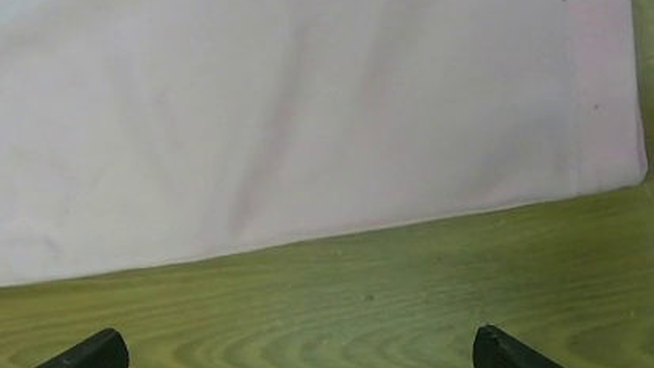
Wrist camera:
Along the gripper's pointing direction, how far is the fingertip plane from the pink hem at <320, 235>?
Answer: Approximately 8.7 cm
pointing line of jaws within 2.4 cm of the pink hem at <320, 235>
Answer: Nope
